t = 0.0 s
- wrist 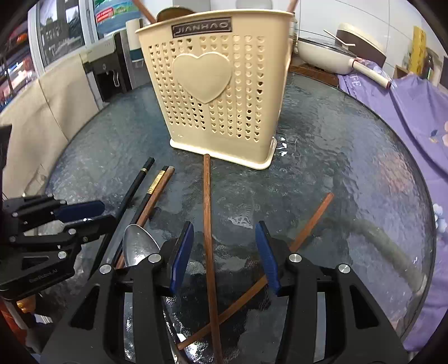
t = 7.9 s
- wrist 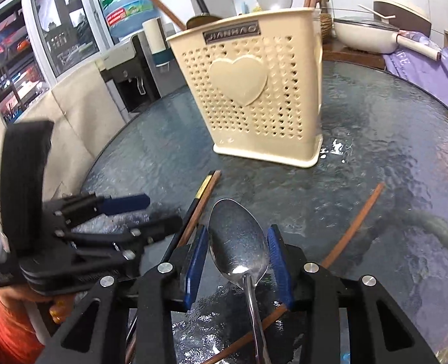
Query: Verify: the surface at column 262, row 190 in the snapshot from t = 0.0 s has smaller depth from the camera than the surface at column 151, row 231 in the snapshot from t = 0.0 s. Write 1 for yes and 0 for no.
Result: 0
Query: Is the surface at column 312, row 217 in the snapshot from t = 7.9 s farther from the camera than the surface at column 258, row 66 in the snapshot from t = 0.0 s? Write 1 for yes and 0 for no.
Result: 1
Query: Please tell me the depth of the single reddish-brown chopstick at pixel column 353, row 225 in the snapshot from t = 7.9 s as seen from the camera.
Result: 14.0cm
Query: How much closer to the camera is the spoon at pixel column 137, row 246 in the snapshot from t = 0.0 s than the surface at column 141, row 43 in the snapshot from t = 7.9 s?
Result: 55.7cm
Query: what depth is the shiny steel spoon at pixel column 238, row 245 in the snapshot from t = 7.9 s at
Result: 11.5cm
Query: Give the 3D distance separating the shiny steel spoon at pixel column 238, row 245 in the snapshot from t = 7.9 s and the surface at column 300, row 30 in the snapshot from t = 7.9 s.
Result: 15.0cm
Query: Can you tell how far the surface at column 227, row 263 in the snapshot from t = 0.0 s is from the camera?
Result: 12.7cm
